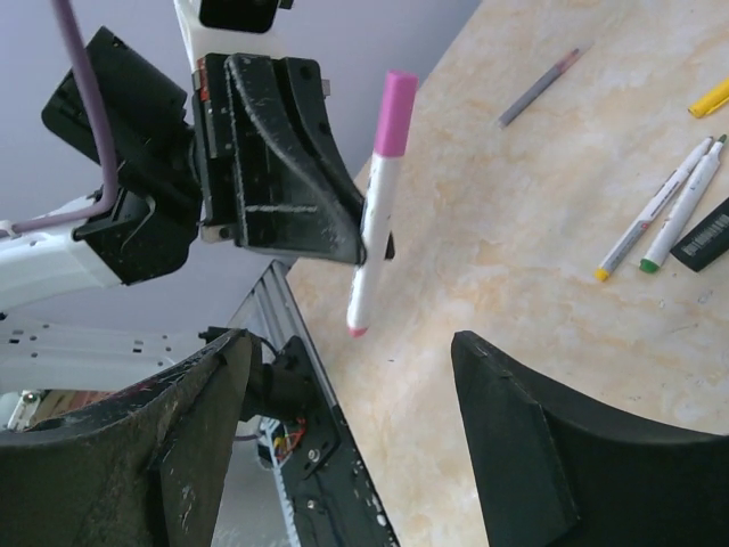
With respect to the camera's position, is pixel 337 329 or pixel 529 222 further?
pixel 337 329

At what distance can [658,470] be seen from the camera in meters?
0.050

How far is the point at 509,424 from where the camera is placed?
9.6cm

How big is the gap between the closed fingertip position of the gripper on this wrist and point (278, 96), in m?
0.138

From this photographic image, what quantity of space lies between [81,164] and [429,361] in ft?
1.773

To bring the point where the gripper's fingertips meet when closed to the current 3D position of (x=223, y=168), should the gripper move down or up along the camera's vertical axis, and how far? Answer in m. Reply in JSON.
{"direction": "up", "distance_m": 0.079}

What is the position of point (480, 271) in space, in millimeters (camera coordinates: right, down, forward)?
(116, -5, 446)

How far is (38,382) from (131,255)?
0.204 meters

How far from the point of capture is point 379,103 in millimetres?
726

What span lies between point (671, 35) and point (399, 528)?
49.9cm

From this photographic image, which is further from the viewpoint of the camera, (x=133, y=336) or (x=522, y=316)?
(x=133, y=336)

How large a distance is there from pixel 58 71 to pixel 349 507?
0.624 metres

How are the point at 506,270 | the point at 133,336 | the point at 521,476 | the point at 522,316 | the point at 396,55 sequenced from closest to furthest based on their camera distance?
1. the point at 521,476
2. the point at 522,316
3. the point at 506,270
4. the point at 133,336
5. the point at 396,55

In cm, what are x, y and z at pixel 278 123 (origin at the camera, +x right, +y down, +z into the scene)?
(-4.2, -7.5, 21.6)

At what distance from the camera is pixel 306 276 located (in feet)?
2.301

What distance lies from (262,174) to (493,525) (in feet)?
0.623

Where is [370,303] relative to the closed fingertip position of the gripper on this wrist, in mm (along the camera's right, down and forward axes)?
(7, -8, 53)

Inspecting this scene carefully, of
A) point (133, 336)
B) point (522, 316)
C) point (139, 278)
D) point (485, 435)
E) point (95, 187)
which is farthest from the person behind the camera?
point (95, 187)

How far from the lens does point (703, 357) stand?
0.921ft

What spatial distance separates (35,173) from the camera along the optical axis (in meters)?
0.600

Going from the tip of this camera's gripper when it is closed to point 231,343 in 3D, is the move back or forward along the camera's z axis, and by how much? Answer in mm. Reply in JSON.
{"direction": "back", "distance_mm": 22}

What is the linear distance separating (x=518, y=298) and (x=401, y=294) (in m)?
0.152

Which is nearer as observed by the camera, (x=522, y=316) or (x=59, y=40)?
(x=522, y=316)

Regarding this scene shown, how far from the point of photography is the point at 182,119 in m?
0.284

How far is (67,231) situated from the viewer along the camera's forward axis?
0.319 meters

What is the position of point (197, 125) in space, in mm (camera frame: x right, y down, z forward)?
(-87, -79, 231)

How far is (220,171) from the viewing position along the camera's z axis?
0.789 ft
